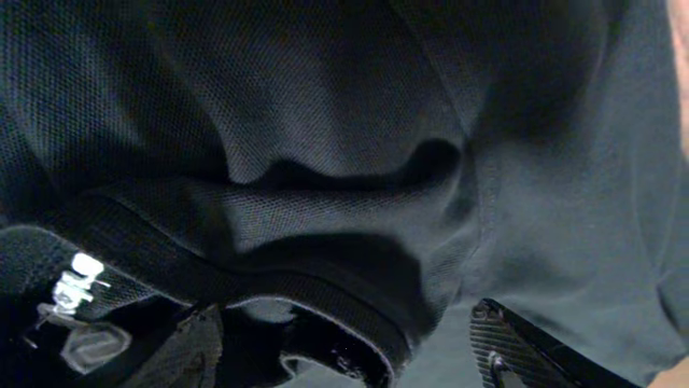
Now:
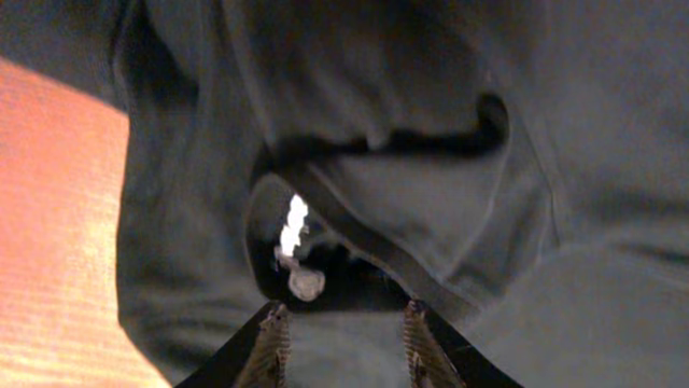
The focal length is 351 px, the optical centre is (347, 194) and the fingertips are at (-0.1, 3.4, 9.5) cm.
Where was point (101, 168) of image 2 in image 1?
out of view
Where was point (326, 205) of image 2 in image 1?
[143, 250]
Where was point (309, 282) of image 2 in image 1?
[103, 345]
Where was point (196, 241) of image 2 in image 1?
out of view
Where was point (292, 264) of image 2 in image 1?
[73, 322]
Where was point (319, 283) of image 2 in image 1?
[117, 346]
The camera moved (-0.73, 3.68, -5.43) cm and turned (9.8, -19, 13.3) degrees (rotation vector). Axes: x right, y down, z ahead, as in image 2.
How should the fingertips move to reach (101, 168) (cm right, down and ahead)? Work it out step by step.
In image 1: out of view, so can't triangulate
Estimated depth: about 15.2 cm
Right of the camera = (x - centre x) * depth / focal length = (101 - 347) * 15.2 / 351 = -10.7 cm
Down from the camera = (y - centre y) * depth / focal length = (168 - 194) * 15.2 / 351 = -1.1 cm
From the fingertips = (right, down, depth) - fingertips = (-10.7, -1.1, 15.2) - (-0.1, 3.4, 9.5) = (-10.6, -4.5, 5.7) cm
Between the fingers? no
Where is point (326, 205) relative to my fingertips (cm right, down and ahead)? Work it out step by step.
In image 1: (143, 250)
Lens distortion: small
With the camera's turn undone = (143, 250) rotated by (-9.8, 19, -13.3) degrees = (294, 334)
Disparity in y = 334 - 205 = 129 px
Pixels from centre = 334 - 194 = 140 px
Depth = (focal length * move down - pixels from centre * move ahead) / disparity = (351 * 3.68 - 140 * (-5.43)) / 129 = (1291.68 - (-760.2)) / 129 = 2051.88 / 129 = 15.9 cm
Right of the camera = (x - centre x) * depth / focal length = (326 - 347) * 15.9 / 351 = -1.0 cm
Down from the camera = (y - centre y) * depth / focal length = (205 - 194) * 15.9 / 351 = 0.5 cm
From the fingertips = (right, down, depth) - fingertips = (-1.0, 0.5, 15.9) - (-0.1, 3.4, 9.5) = (-0.9, -2.9, 6.4) cm
Between the fingers? no
